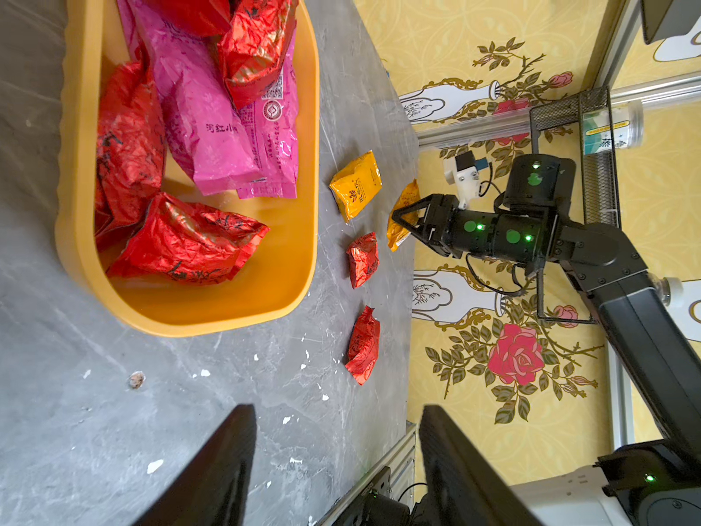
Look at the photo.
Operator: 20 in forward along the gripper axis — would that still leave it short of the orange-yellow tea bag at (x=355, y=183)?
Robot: No
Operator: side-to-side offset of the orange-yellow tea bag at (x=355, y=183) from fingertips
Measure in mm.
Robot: Right 32 mm
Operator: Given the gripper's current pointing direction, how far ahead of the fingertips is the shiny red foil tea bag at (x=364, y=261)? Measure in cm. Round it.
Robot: Approximately 31 cm
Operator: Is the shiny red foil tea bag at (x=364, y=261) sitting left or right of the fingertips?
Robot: Right
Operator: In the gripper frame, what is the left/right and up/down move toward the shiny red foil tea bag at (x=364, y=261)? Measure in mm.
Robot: Right 46 mm, down 111 mm
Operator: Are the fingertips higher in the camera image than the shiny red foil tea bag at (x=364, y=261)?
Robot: No
